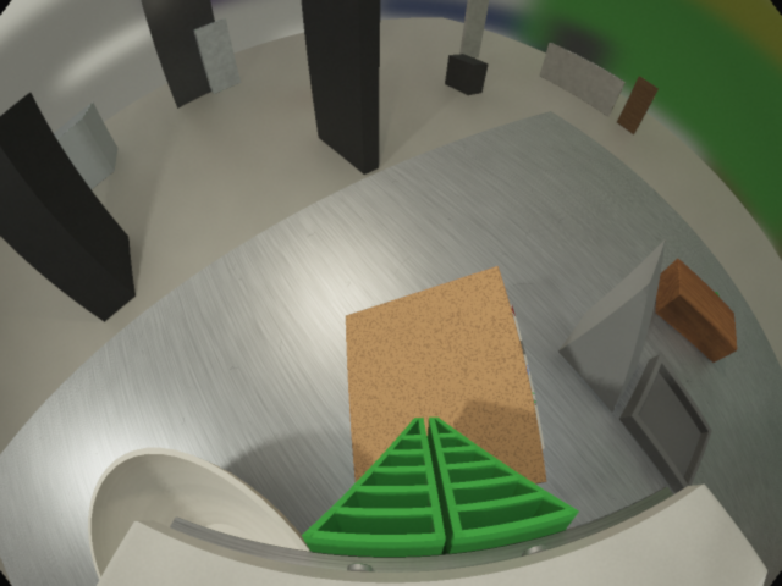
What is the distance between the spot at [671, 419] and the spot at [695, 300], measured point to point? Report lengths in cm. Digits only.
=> 9.2
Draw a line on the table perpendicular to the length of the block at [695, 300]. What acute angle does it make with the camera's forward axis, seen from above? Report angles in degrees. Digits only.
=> 34
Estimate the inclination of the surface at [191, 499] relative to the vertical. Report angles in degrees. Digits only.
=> 50
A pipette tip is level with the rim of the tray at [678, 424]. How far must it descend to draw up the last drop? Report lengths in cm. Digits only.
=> 0.8
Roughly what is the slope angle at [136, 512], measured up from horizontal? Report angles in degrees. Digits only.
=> 48
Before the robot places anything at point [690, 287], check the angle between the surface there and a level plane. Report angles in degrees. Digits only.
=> 0
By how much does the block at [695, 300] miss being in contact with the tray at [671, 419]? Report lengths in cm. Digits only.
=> 4.5
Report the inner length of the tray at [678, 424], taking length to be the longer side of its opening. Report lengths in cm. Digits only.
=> 8.1
